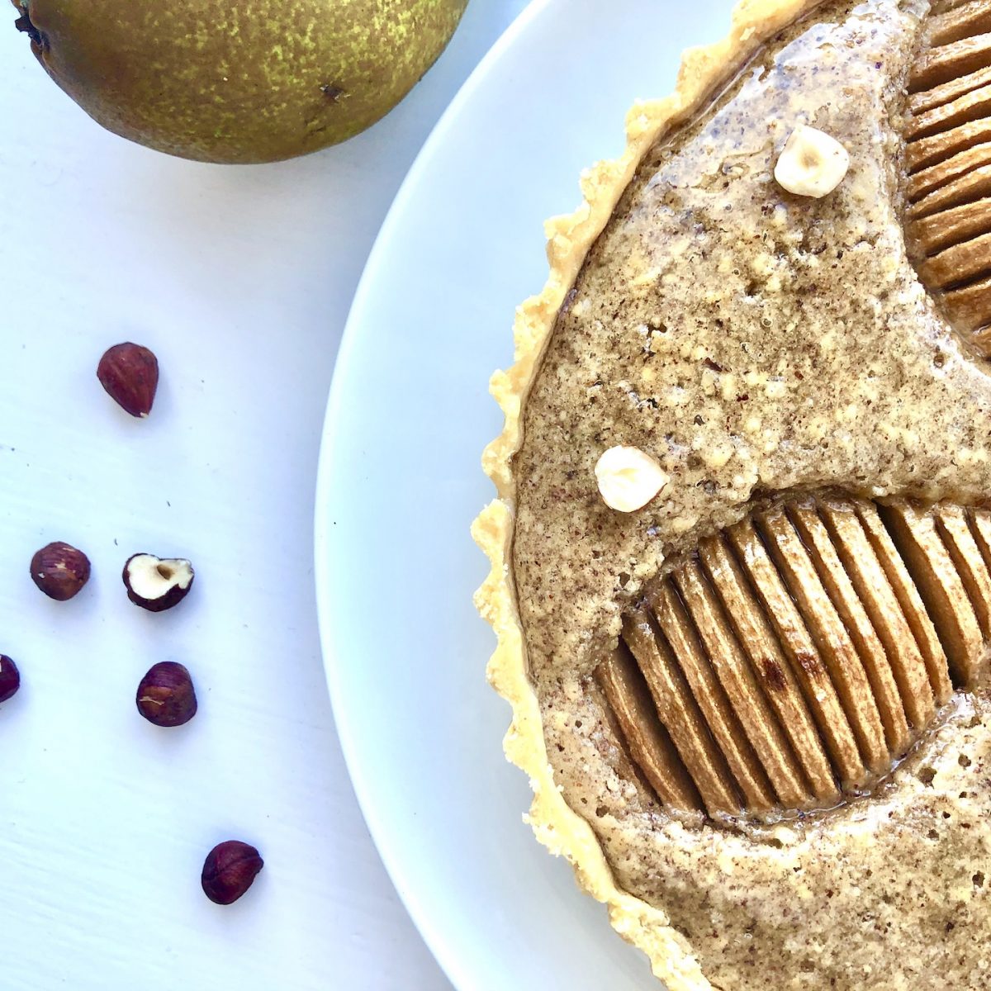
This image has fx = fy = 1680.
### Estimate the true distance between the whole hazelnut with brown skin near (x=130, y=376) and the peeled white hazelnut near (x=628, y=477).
13.9 centimetres

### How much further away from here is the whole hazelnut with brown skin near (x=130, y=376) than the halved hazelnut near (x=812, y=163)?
8.8 centimetres

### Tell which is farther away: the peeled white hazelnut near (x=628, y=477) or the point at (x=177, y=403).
the point at (x=177, y=403)

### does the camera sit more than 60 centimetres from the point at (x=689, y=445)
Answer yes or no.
no

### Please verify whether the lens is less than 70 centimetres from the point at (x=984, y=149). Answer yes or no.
yes

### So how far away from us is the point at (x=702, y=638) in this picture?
30.1 centimetres

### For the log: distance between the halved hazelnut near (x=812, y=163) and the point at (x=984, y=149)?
3.1 centimetres

